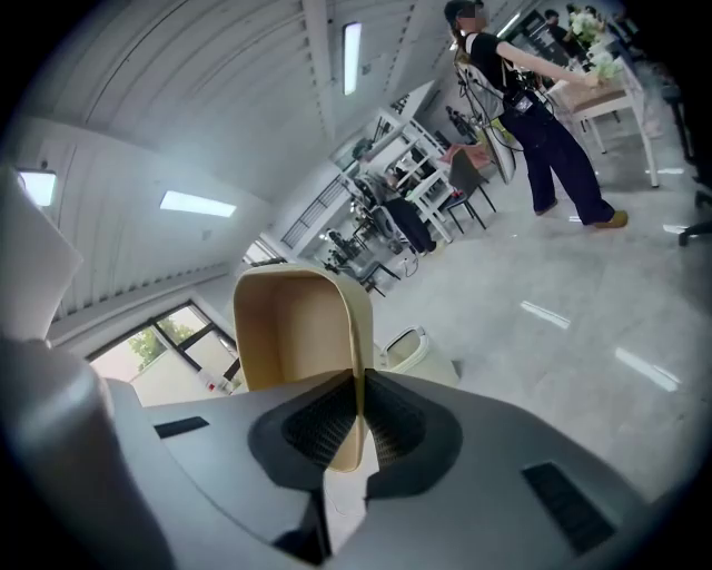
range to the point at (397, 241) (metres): 3.35
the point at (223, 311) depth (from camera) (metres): 2.52
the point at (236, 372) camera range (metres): 2.18
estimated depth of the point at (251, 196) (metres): 2.29
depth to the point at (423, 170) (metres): 3.35
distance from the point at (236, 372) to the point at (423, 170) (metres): 5.50
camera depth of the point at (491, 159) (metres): 1.93
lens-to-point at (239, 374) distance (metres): 2.20
